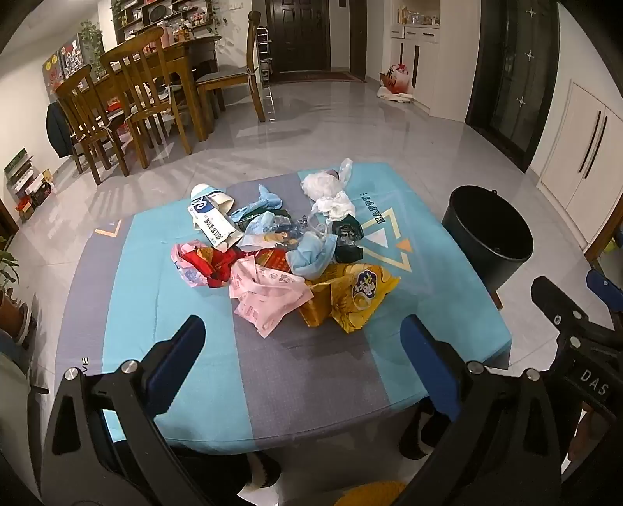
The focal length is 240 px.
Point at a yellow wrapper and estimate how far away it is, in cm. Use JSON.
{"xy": [349, 292], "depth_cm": 30.0}
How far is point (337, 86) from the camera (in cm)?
250.8
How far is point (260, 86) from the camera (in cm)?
255.1
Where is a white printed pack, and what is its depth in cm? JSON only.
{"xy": [217, 227], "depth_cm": 42.0}
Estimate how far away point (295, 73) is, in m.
3.299
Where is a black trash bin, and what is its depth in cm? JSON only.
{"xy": [490, 231], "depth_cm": 47.1}
